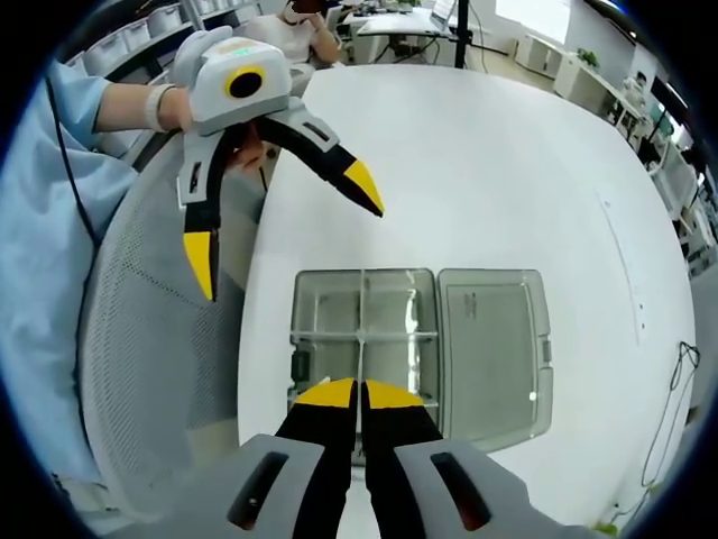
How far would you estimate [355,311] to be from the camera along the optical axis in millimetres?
228

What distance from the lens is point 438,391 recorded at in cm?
15.9

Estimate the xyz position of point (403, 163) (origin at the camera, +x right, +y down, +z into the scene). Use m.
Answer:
(0.059, -0.150, 0.294)

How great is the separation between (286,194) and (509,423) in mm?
363

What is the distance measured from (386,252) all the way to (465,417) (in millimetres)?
178

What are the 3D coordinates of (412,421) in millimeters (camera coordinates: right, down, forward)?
(18, 51, 69)

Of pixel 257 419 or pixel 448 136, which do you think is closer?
pixel 257 419

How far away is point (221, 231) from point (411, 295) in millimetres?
233

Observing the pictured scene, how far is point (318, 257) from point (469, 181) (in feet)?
0.717

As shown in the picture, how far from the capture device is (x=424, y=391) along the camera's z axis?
185mm

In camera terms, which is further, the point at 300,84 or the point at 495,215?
the point at 300,84

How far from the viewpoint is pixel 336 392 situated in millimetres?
90

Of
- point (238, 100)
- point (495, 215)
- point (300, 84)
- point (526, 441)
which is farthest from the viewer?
point (300, 84)

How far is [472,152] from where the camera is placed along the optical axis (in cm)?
29.4

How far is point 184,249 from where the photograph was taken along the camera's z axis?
215 millimetres

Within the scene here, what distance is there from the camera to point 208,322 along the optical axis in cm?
23.6

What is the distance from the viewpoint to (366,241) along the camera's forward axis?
10.03 inches
